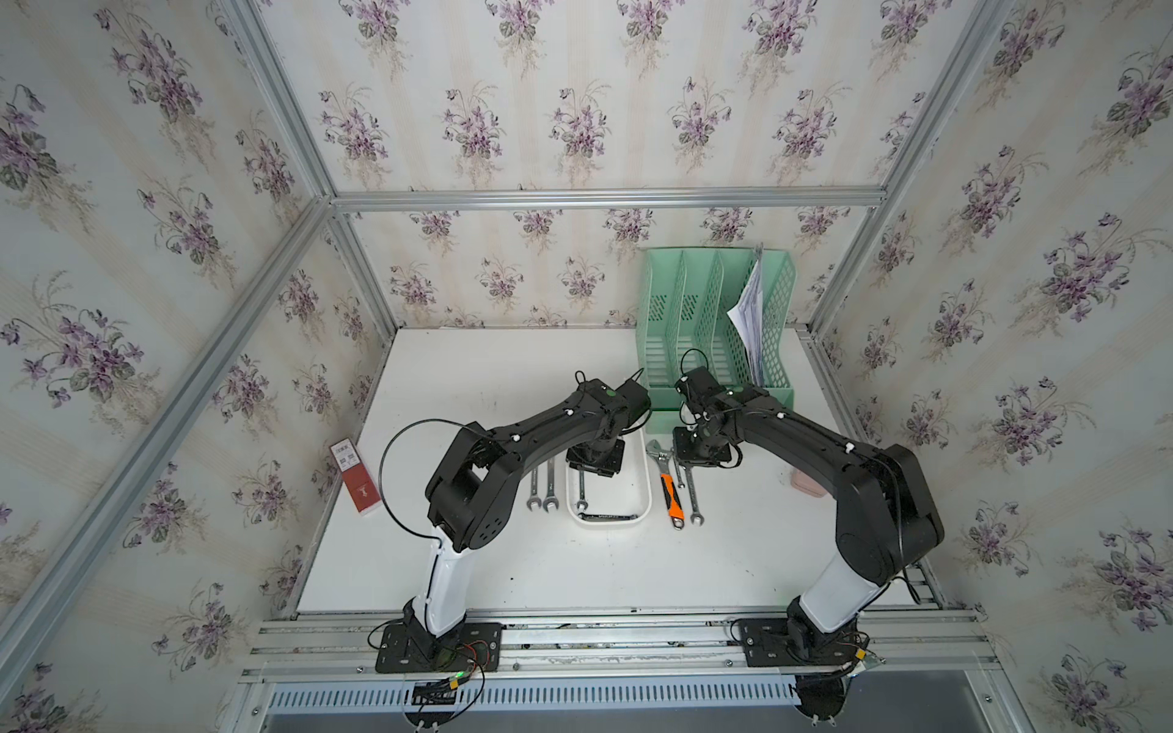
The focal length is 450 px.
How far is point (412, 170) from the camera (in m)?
0.936
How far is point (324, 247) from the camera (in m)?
0.987
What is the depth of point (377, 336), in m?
1.217
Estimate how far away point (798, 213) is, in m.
1.031
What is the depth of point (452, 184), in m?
0.961
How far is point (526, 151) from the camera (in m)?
0.920
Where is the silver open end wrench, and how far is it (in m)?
(696, 515), 0.893 m
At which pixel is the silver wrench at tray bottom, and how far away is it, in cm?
(587, 517), 89.2 cm
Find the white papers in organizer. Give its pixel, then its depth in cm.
(747, 312), 88.3 cm
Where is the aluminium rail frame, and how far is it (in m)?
(548, 658), 0.741 m
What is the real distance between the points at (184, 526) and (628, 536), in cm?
70.2
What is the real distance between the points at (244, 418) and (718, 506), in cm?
87.7
